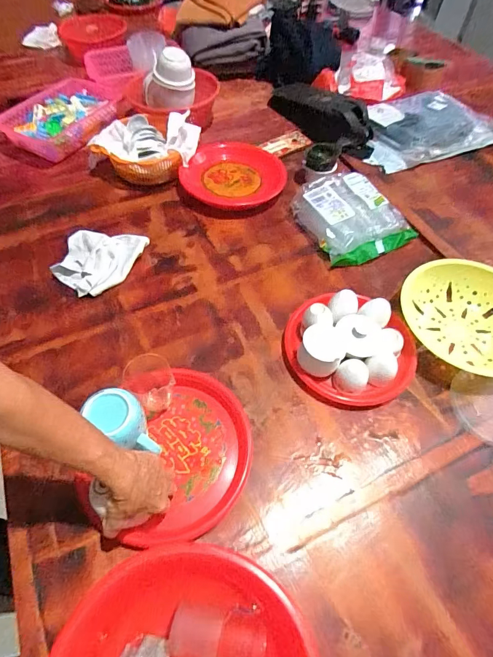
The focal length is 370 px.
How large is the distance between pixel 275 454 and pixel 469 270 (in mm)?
532

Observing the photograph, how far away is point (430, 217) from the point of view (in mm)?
884

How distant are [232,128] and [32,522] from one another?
1084 millimetres

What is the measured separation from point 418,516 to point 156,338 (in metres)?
0.514

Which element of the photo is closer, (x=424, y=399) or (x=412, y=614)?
(x=412, y=614)

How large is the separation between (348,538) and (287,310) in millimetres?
398

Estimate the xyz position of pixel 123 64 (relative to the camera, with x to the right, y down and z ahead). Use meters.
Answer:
(-0.406, -0.877, 1.233)

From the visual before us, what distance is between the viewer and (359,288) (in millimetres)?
778

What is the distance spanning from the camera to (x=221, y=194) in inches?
36.89

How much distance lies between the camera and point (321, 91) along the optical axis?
1.085 metres

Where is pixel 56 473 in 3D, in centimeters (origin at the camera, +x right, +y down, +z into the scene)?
(-28.3, 21.6, 55.6)

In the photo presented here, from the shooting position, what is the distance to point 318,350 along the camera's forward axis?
1.995 ft

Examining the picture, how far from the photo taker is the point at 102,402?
501mm

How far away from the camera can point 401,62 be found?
1.218m

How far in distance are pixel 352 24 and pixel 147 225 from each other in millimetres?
1664

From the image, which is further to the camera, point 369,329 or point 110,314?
point 110,314

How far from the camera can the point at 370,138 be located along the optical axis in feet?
3.370

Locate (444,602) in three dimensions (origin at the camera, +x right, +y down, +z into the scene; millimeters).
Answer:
(255, 352, 478)

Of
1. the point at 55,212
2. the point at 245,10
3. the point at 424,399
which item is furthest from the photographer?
the point at 245,10

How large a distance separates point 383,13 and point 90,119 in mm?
1523

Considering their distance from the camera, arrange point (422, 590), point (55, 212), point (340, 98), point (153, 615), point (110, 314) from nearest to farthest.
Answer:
point (153, 615) < point (422, 590) < point (110, 314) < point (55, 212) < point (340, 98)

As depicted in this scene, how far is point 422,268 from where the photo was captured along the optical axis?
73.4cm

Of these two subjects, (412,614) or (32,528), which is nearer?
(412,614)
